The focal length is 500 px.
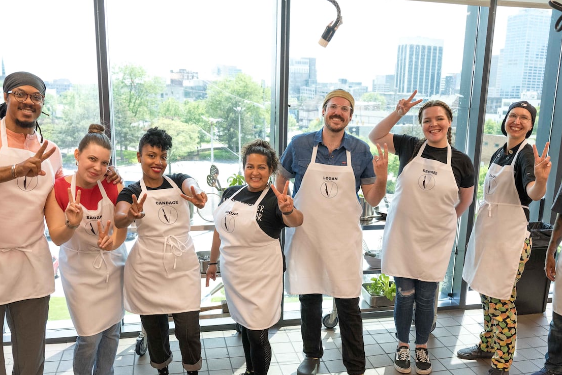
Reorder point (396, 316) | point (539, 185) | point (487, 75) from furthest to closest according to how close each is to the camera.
point (487, 75)
point (396, 316)
point (539, 185)

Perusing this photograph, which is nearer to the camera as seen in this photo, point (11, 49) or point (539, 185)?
point (539, 185)

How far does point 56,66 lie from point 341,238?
1982 mm

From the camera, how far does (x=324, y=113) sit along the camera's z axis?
2.69 m

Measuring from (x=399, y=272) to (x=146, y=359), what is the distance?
1613mm

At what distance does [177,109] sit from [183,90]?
123 mm

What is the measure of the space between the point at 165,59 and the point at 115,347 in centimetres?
177

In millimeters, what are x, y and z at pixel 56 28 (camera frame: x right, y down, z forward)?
(-1315, -927, 3081)

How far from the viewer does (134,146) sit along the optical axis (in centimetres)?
334

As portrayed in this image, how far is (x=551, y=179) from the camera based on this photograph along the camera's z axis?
13.1 feet

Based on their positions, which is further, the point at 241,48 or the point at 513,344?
the point at 241,48

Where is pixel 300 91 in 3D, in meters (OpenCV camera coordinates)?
(0.13, -0.64, 3.44)

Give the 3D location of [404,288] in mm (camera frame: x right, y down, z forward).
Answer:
(742, 604, 2964)

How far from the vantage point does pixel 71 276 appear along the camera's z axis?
2380 millimetres

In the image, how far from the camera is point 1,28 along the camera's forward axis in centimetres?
304

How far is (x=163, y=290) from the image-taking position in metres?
2.43

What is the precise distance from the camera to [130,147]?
3.33 meters

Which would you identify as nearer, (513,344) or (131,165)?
(513,344)

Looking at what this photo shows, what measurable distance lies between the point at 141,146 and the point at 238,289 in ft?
2.70

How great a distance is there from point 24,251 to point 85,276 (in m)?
0.29

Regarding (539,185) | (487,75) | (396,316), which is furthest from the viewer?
(487,75)

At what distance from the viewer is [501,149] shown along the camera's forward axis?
289 cm

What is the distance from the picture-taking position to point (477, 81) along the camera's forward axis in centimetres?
366
